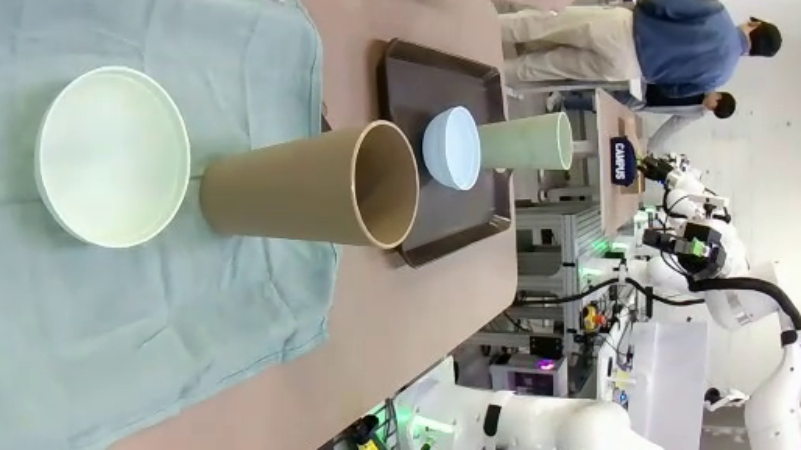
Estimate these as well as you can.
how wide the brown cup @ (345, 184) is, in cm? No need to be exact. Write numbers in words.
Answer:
seven centimetres
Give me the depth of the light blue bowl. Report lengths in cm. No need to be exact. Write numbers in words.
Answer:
seventy-six centimetres
